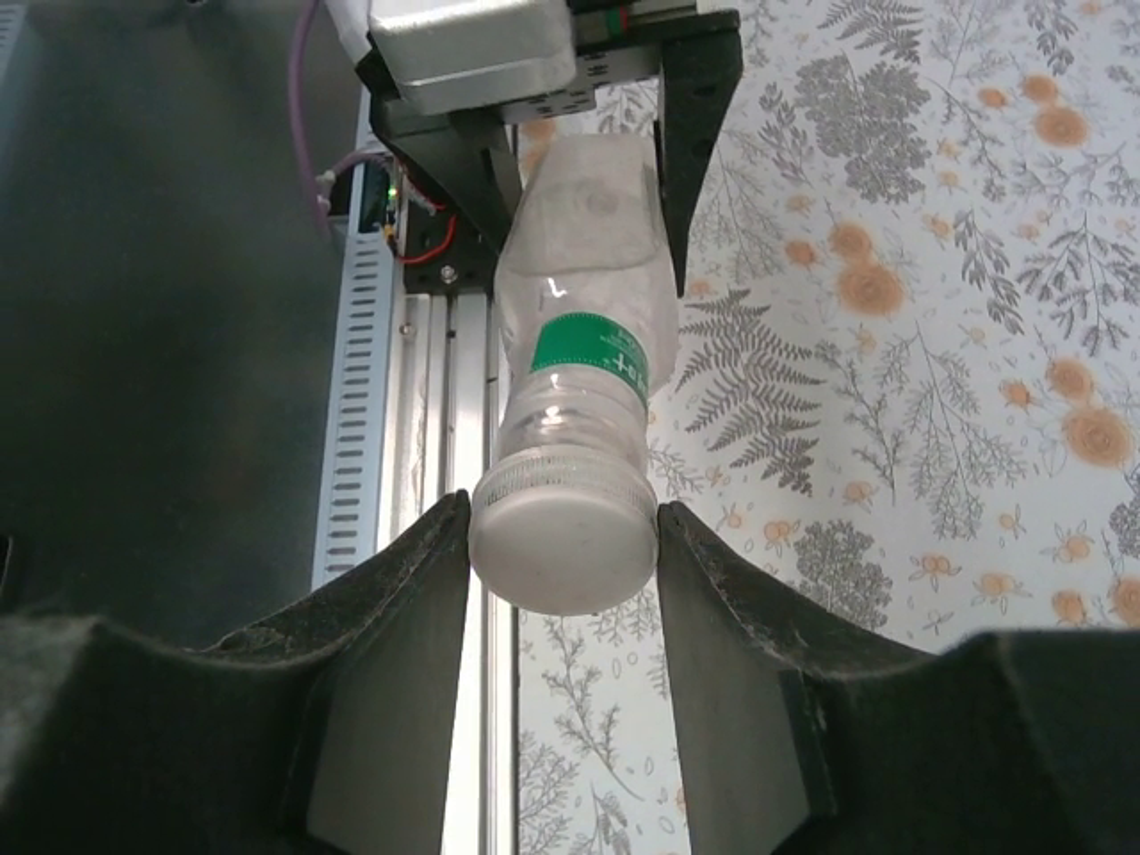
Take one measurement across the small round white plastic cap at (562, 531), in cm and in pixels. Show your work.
Real span ≈ 3.7 cm
Endpoints: (562, 446), (562, 615)
Span in the image = 615 - 446 = 169 px
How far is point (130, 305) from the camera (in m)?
0.537
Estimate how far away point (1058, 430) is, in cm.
45.5
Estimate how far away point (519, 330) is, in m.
0.217
